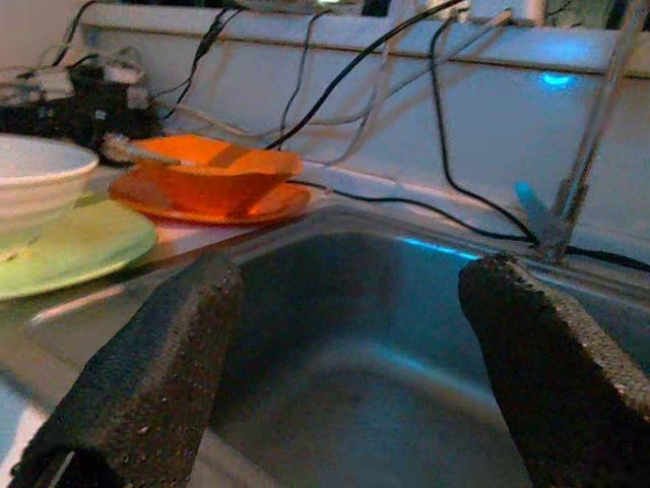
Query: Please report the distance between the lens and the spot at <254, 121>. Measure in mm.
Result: ~632 mm
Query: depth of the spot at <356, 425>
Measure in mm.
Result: ~419 mm
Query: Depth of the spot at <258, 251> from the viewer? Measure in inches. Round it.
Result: ~15 in
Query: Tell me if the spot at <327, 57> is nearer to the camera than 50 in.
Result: Yes
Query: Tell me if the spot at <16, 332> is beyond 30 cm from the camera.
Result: No
